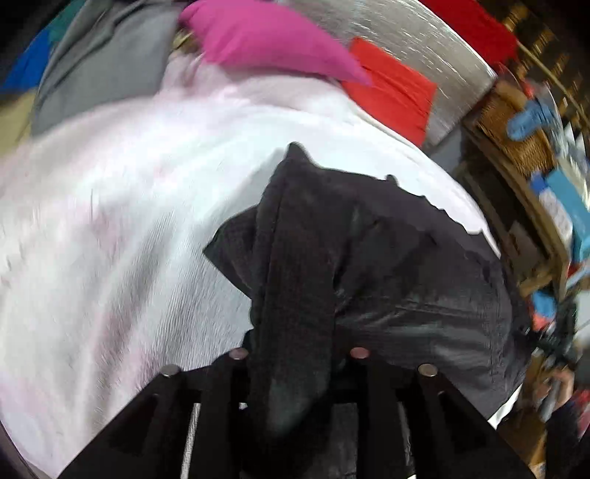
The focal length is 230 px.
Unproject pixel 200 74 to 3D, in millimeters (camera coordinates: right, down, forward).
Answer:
(-177, -332, 296)

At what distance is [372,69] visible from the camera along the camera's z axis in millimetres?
563

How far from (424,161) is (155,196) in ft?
2.243

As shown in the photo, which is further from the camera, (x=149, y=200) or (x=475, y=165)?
(x=475, y=165)

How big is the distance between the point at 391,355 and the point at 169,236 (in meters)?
0.184

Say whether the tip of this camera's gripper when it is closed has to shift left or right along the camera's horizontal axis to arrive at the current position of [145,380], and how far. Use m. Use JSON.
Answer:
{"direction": "left", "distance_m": 0.093}

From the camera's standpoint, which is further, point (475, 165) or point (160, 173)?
point (475, 165)

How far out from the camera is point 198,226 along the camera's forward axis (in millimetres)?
174

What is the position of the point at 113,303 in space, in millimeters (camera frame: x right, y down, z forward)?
(-126, 35, 117)

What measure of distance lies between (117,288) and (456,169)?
1.398m

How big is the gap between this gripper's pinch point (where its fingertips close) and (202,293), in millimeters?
67

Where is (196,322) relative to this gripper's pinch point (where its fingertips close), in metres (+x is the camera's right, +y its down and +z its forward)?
(-0.065, 0.011, 0.004)

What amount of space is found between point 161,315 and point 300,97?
43.5 cm

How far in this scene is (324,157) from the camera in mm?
326

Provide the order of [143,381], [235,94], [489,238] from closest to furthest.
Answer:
[143,381], [235,94], [489,238]

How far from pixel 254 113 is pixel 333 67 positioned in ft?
0.578

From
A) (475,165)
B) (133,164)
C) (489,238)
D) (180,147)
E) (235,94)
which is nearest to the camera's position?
(133,164)

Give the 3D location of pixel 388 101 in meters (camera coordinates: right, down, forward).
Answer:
(0.313, -0.510, 0.594)

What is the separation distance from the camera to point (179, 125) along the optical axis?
251mm

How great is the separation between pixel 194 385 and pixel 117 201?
0.592 feet

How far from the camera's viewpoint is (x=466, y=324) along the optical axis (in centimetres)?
15.5

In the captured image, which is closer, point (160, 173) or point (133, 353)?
point (133, 353)

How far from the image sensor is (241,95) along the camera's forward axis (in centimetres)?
34.1

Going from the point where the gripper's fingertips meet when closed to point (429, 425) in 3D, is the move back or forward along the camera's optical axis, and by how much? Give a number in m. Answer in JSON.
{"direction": "back", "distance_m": 0.089}

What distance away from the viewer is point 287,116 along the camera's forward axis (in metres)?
0.375

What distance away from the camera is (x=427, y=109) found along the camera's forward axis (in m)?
0.642

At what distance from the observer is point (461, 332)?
14.8 centimetres
